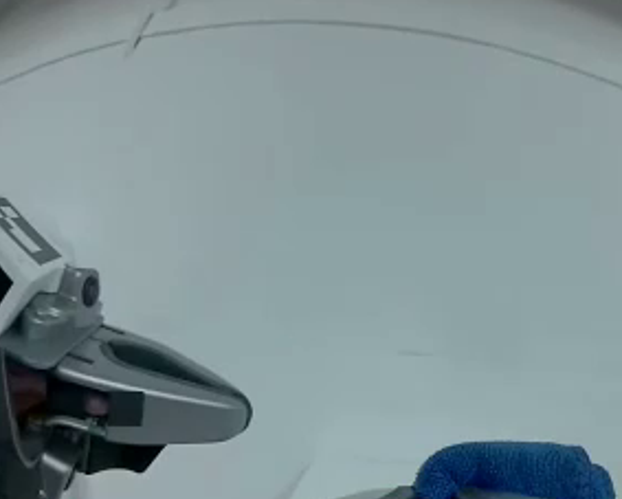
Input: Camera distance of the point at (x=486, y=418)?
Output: 0.702m
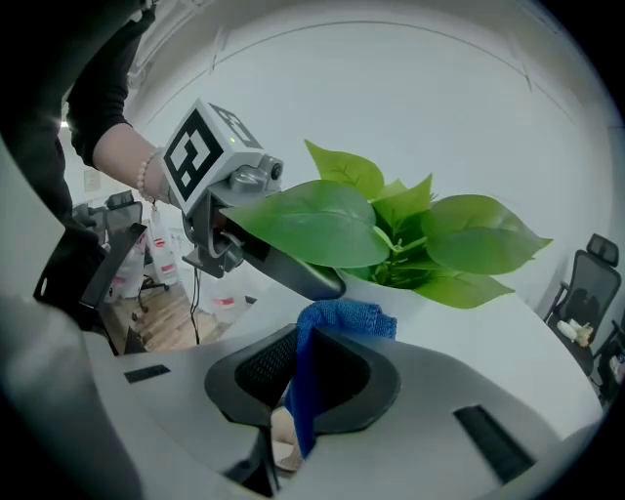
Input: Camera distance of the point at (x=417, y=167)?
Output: 0.570m
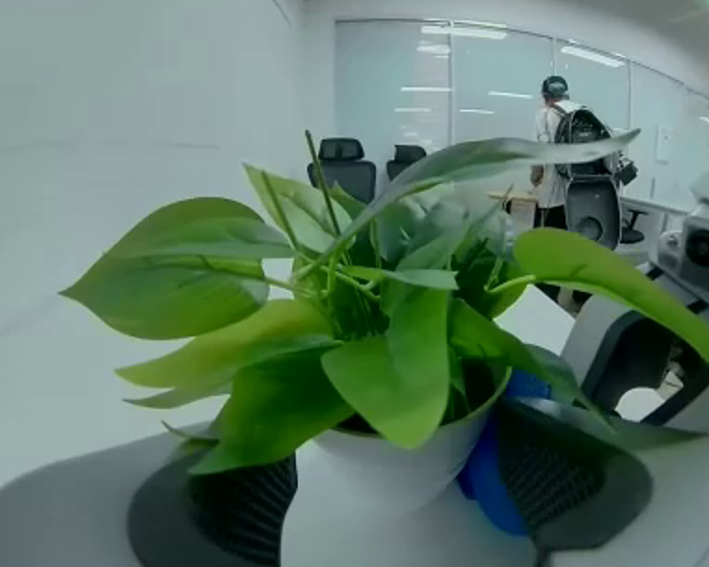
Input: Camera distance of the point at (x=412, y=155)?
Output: 2.162m
